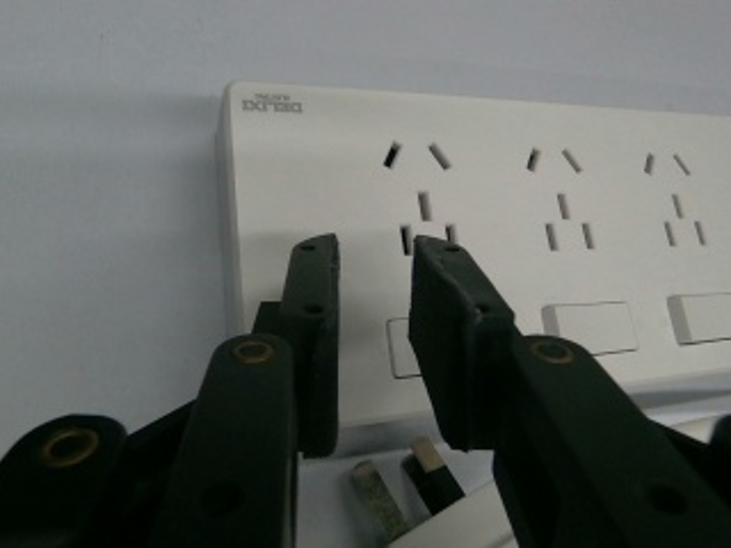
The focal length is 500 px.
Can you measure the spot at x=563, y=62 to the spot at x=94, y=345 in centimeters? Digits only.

19.1

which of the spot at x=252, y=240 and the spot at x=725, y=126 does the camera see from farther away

spot at x=725, y=126

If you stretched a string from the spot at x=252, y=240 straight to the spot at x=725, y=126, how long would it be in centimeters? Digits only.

16.9

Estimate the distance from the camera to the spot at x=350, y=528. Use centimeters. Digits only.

12.8

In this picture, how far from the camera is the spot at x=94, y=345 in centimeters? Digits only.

12.0

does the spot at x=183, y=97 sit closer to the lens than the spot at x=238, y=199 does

no

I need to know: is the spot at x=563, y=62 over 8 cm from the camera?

yes

